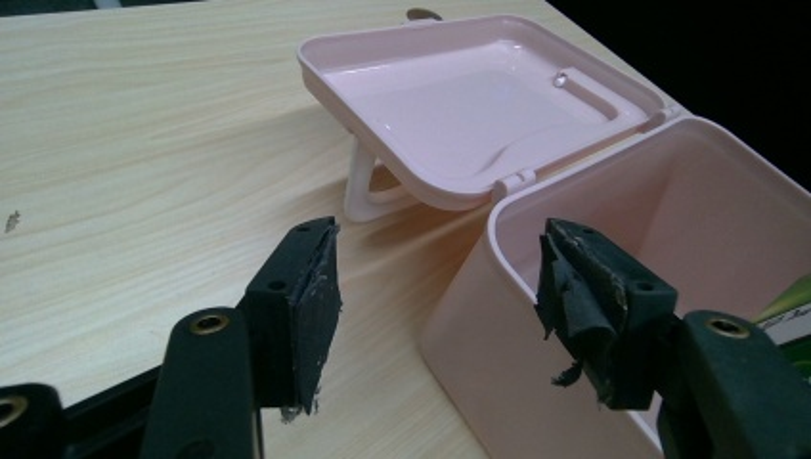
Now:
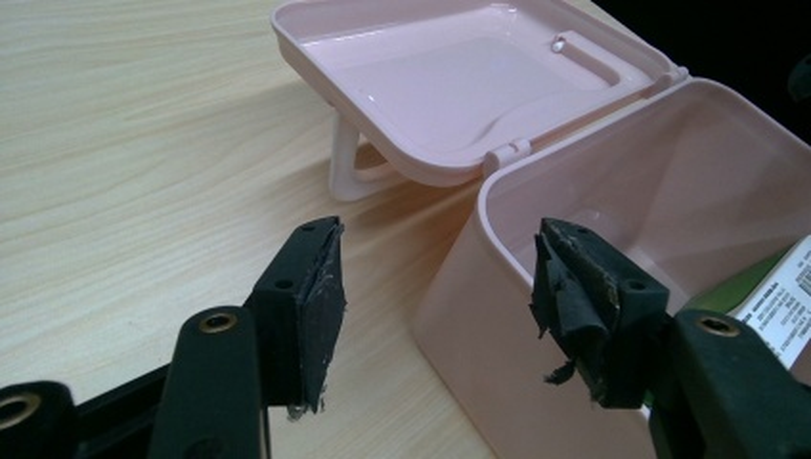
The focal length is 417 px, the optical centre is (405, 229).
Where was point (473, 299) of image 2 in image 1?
[481, 315]
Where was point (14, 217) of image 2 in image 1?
[47, 227]
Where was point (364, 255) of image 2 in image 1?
[374, 272]
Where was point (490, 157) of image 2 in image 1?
[499, 185]
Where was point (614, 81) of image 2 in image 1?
[613, 115]
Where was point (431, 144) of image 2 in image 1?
[443, 170]
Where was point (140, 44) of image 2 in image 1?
[167, 69]
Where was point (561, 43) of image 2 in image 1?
[563, 78]
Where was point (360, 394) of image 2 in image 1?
[369, 406]
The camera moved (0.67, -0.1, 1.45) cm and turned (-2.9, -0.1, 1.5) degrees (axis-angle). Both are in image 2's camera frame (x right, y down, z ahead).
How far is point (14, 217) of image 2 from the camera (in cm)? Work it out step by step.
Match in image 1: (47, 227)
Lens distortion: small
Corrected for the turn = (47, 227) rotated by (2.9, 0.1, -1.5) degrees = (48, 215)
Disparity in x = 48 - 14 = 34 px
Pixels from centre = 48 - 405 = -357 px
Depth = (focal length * move right - pixels from centre * move ahead) / disparity = (417 * 0.67 - (-357) * 1.45) / 34 = (279.39 - (-517.65)) / 34 = 797.04 / 34 = 23.4 cm
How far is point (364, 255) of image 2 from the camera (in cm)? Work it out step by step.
Match in image 1: (374, 272)
Lens distortion: small
Corrected for the turn = (374, 272) rotated by (2.9, 0.1, -1.5) degrees = (376, 252)
Disparity in x = 376 - 364 = 12 px
Pixels from centre = 376 - 405 = -29 px
Depth = (focal length * move right - pixels from centre * move ahead) / disparity = (417 * 0.67 - (-29) * 1.45) / 12 = (279.39 - (-42.05)) / 12 = 321.44 / 12 = 26.8 cm
